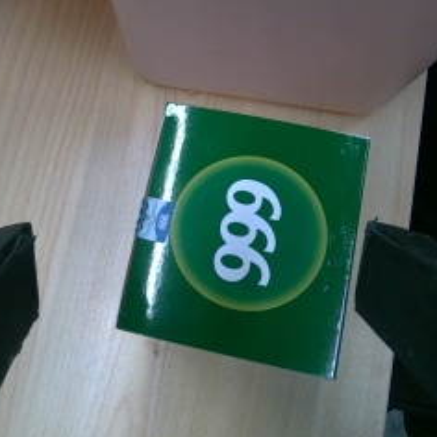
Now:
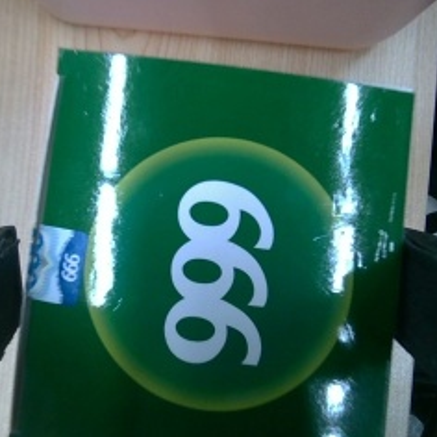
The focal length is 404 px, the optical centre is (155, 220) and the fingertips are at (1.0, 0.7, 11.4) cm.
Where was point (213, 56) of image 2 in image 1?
[254, 111]
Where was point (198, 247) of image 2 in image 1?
[236, 216]
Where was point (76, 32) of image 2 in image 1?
[159, 90]
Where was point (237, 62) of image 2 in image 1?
[271, 117]
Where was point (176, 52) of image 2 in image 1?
[228, 107]
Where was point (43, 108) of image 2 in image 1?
[132, 138]
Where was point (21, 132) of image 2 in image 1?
[114, 154]
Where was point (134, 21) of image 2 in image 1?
[200, 85]
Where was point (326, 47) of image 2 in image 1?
[335, 111]
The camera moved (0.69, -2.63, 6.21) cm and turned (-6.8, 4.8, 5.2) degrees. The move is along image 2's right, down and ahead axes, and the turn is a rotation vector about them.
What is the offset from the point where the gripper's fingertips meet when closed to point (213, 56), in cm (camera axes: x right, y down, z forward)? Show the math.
Same point in image 1: (254, 111)
Lens distortion: small
Without the rotation = (254, 111) rotated by (6.8, -4.8, -5.2) degrees = (209, 53)
Parallax in x = 209 - 213 = -4 px, too small to triangulate
Depth by eye ~ 16.5 cm
Right of the camera = (x - centre x) * depth / focal length = (213 - 155) * 16.5 / 404 = 2.4 cm
Down from the camera = (y - centre y) * depth / focal length = (56 - 220) * 16.5 / 404 = -6.7 cm
Offset = (right, down, depth) - fingertips = (2.4, -6.7, 16.5) - (1.0, 0.7, 11.4) = (1.4, -7.4, 5.1) cm
Between the fingers? no
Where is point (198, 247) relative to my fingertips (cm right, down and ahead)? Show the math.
Same point in image 1: (236, 216)
Lens distortion: small
Without the rotation = (236, 216) rotated by (6.8, -4.8, -5.2) degrees = (199, 162)
Parallax in y = 162 - 247 = -85 px
Pixels from centre = 162 - 220 = -58 px
Depth = (focal length * move down - pixels from centre * move ahead) / parallax = (404 * (-2.63) - (-58) * 6.21) / (-85) = (-1062.52 - (-360.18)) / (-85) = -702.34 / (-85) = 8.3 cm
Right of the camera = (x - centre x) * depth / focal length = (198 - 155) * 8.3 / 404 = 0.9 cm
Down from the camera = (y - centre y) * depth / focal length = (247 - 220) * 8.3 / 404 = 0.6 cm
Offset = (right, down, depth) - fingertips = (0.9, 0.6, 8.3) - (1.0, 0.7, 11.4) = (-0.1, -0.1, -3.1) cm
Between the fingers? maybe
